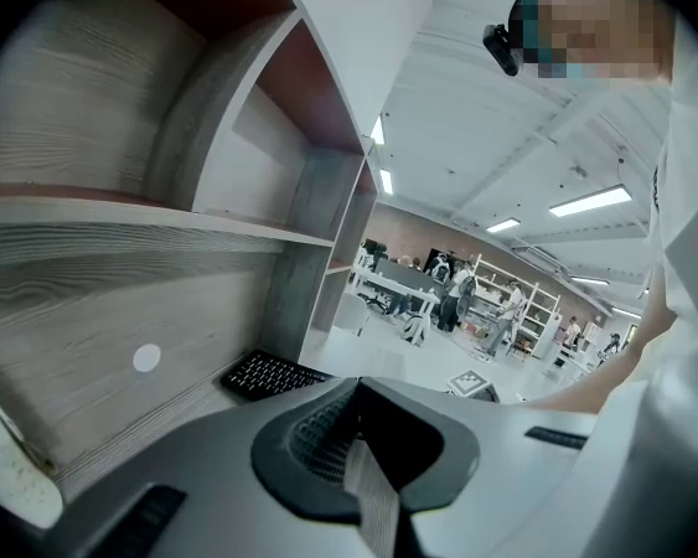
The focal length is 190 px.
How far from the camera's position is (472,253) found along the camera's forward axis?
12.609 ft

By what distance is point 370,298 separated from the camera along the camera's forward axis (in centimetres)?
343.1

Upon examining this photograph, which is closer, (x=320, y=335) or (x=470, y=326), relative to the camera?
(x=320, y=335)

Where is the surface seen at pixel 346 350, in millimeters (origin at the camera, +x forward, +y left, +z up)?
(635, 9, -253)

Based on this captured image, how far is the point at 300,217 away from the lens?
416mm

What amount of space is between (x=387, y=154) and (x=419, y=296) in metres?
2.490

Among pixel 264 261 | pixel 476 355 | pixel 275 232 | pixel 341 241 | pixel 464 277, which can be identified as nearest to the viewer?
pixel 275 232

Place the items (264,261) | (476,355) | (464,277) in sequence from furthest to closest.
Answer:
1. (464,277)
2. (476,355)
3. (264,261)

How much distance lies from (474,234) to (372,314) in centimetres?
303.2

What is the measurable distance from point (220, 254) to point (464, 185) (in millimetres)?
3823

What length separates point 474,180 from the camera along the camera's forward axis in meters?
2.594

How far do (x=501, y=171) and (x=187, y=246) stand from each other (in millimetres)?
3222

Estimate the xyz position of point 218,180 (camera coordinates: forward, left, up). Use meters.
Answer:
(0.225, 0.187, 0.145)

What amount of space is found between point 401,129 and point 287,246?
275.4 centimetres

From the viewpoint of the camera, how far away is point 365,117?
56.3 centimetres

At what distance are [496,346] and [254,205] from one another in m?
4.615

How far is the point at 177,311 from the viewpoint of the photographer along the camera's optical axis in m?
0.226

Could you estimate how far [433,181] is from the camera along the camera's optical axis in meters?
3.225

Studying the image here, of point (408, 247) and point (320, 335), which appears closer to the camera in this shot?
point (320, 335)

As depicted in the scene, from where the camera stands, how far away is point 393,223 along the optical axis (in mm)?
4086

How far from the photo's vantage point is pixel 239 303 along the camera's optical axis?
0.368 meters

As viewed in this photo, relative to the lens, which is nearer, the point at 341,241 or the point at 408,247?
the point at 341,241

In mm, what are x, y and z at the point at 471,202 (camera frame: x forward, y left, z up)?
(3097, -2339, 1493)
